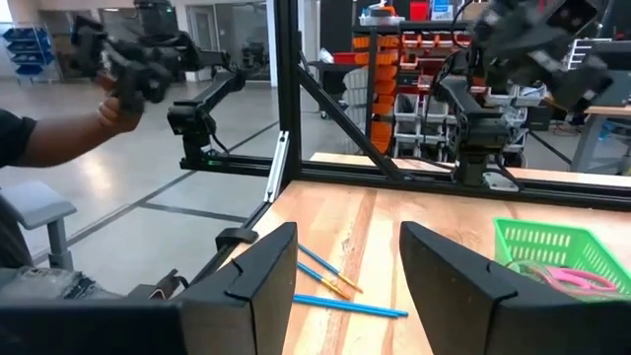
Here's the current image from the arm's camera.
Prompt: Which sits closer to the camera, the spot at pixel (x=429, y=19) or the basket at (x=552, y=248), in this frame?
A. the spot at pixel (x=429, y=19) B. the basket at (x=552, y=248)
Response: B.

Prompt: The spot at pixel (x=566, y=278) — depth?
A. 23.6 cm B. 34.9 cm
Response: B.

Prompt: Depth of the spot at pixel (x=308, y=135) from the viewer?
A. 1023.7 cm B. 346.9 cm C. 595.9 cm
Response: B.

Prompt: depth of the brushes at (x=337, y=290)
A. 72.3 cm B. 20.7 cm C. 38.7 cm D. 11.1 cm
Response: C.

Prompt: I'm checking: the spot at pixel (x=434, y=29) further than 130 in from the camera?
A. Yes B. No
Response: B.

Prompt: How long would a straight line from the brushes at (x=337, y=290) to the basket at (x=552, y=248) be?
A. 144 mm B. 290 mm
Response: B.

